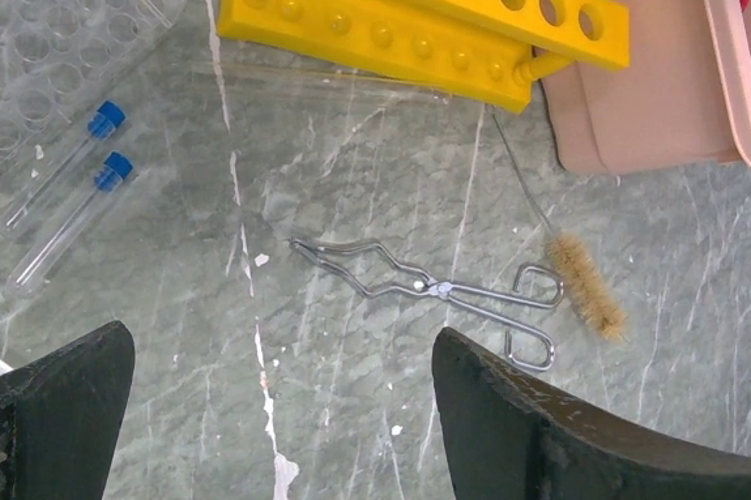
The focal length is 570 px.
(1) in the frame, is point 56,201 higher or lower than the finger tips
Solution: higher
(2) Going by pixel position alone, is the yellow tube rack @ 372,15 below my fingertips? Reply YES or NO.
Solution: NO
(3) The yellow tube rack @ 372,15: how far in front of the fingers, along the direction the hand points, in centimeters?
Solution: about 26.4 cm
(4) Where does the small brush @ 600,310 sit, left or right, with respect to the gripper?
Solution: right
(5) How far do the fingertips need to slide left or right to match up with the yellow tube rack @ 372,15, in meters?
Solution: 0.046 m right
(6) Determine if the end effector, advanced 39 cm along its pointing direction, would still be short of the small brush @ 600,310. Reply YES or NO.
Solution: NO
